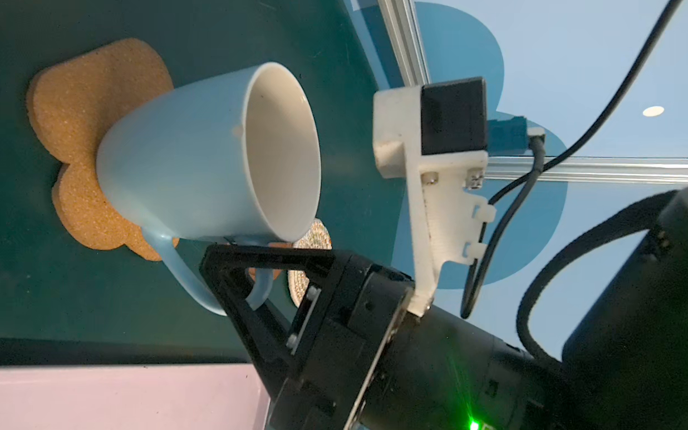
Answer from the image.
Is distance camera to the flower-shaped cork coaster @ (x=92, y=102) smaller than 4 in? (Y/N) N
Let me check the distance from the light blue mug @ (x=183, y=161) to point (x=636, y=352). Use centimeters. 17.1 cm
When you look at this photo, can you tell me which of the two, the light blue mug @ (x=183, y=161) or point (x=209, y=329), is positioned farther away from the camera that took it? Point (x=209, y=329)
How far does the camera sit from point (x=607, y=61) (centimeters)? 51.2 cm
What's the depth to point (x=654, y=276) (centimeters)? 10.3 cm
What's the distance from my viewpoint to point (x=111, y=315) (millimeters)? 218 mm
